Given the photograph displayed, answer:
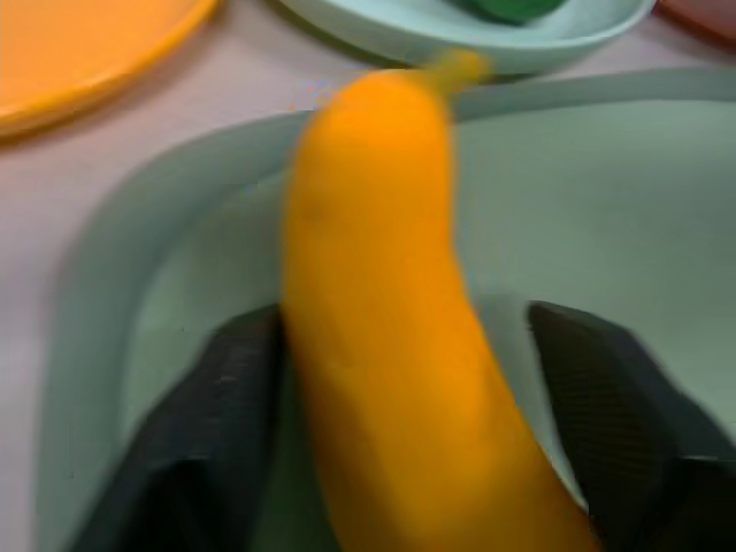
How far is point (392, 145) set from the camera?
3.38 inches

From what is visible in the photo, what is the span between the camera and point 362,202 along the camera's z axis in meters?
0.082

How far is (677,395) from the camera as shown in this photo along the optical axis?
0.218 feet

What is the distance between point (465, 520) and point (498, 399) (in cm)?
2.1

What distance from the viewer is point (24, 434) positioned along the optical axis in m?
0.091

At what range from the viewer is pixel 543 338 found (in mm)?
98

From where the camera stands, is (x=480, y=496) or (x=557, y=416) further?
(x=557, y=416)

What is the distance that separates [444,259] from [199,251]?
0.199 ft

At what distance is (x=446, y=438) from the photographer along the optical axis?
2.87 inches

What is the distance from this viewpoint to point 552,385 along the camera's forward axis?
94 millimetres

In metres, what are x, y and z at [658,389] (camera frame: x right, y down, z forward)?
(0.044, 0.017, 0.067)

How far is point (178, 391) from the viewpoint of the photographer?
6.6cm

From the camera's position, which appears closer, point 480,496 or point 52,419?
point 480,496

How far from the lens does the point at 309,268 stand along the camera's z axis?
0.082 metres

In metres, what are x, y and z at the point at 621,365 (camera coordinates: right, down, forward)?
(0.040, 0.014, 0.071)

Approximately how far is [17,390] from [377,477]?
8.0 centimetres

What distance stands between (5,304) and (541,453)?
0.121m

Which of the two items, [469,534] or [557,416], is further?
[557,416]

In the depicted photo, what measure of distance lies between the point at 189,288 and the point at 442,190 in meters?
0.062

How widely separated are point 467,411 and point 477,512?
0.050ft

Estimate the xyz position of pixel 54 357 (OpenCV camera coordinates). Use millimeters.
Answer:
(-69, 17, 99)
